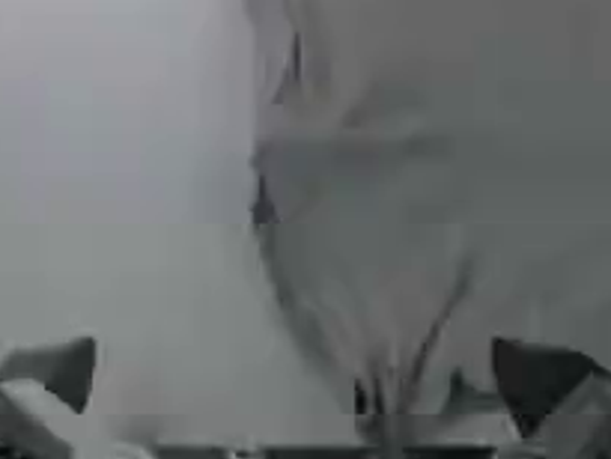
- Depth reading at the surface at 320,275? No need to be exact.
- 29 centimetres
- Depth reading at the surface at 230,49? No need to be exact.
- 43 centimetres
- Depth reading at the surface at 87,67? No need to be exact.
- 41 centimetres
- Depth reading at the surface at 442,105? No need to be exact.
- 39 centimetres
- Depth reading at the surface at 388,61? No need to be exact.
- 43 centimetres
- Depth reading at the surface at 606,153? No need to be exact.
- 37 centimetres
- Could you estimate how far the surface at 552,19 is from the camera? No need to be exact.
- 48 centimetres
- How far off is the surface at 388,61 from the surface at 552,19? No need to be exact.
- 10 centimetres
